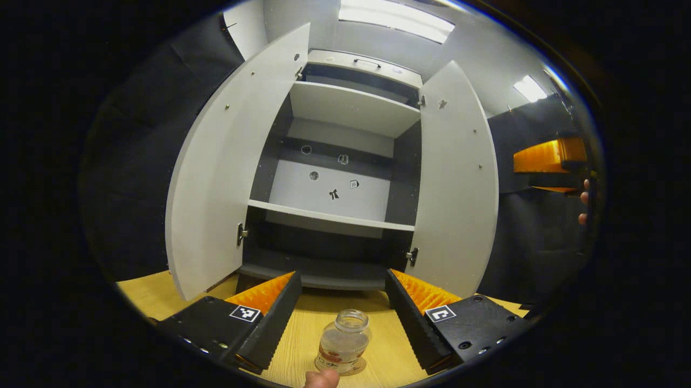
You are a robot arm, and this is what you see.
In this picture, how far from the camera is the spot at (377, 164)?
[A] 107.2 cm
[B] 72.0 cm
[B] 72.0 cm
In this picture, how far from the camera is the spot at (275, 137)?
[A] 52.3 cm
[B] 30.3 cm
[A] 52.3 cm
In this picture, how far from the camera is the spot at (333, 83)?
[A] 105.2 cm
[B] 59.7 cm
[B] 59.7 cm
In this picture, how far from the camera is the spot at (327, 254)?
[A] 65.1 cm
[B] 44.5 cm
[A] 65.1 cm
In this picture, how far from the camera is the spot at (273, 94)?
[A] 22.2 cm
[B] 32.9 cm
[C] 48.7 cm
[B] 32.9 cm
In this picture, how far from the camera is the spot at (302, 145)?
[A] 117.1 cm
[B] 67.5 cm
[B] 67.5 cm
